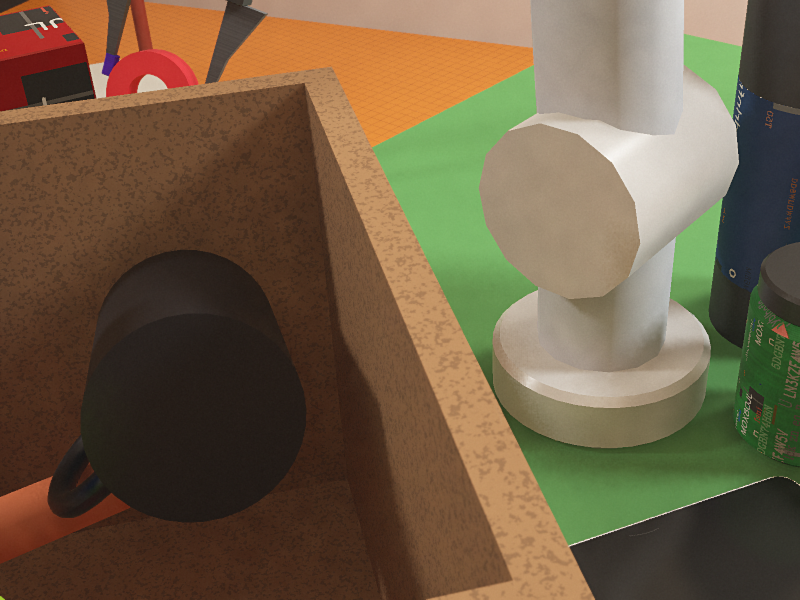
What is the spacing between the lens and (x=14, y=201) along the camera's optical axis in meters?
0.437

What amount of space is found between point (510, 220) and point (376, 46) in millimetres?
3048

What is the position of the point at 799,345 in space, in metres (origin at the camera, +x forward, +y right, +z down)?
(0.507, 0.188, 0.021)

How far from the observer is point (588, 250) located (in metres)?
0.510

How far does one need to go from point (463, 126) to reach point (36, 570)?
538mm

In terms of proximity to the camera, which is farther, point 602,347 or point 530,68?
point 530,68

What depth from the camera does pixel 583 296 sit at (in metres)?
0.525

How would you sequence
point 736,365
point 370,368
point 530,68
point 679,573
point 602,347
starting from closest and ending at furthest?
1. point 370,368
2. point 679,573
3. point 602,347
4. point 736,365
5. point 530,68

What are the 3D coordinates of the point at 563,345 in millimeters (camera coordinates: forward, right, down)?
(571, 87, 24)

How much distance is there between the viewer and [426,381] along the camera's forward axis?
0.274 metres

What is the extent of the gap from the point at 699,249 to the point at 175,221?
0.406 m

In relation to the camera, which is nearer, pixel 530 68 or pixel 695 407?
pixel 695 407

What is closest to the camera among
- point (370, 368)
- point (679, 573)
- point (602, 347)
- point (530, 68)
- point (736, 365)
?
point (370, 368)

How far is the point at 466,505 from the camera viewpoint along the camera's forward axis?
0.819 feet

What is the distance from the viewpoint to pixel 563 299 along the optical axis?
556 mm

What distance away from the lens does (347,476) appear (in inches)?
21.80

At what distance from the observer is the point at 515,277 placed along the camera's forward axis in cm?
71.5

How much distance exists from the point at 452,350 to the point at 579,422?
0.967ft

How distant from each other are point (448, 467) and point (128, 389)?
142mm

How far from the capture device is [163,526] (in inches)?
21.09

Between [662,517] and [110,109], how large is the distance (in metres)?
0.313

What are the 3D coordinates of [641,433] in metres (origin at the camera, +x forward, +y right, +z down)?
(0.561, 0.126, 0.070)
